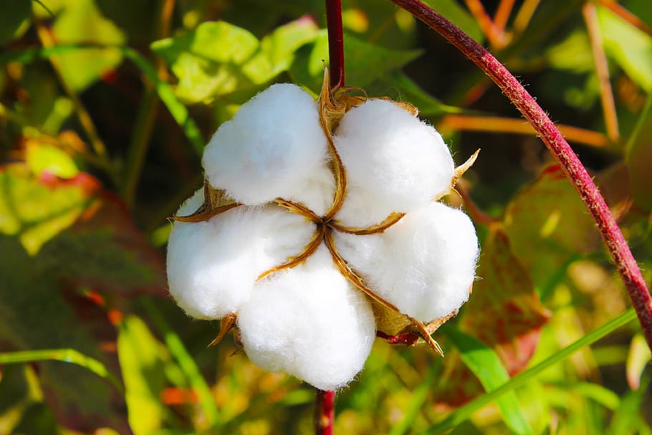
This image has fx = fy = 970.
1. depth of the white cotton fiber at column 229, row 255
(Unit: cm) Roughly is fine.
Approx. 22 centimetres
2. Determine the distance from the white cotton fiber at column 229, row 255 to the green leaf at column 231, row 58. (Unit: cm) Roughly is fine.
Approx. 8 centimetres
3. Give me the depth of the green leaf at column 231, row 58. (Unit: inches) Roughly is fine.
Approx. 11 inches
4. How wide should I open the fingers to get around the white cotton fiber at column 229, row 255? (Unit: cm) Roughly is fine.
Approx. 3 centimetres
